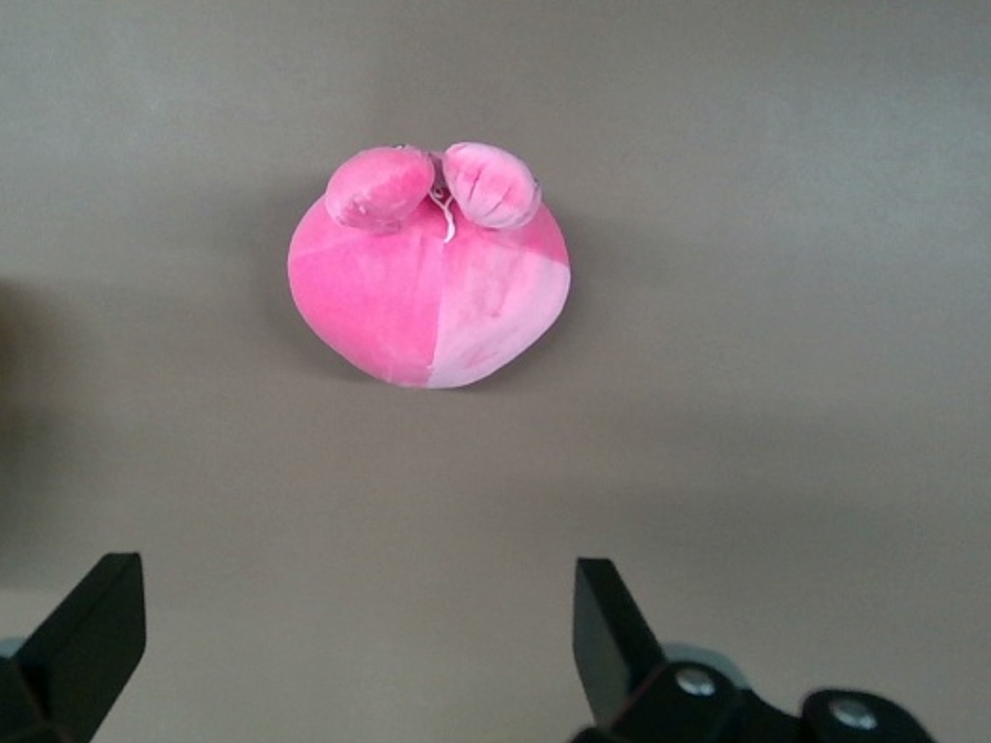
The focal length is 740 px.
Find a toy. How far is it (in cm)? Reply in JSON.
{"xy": [431, 268], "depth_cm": 41.2}
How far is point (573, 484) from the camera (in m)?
0.57
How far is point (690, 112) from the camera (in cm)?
53.9
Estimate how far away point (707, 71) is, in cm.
53.5
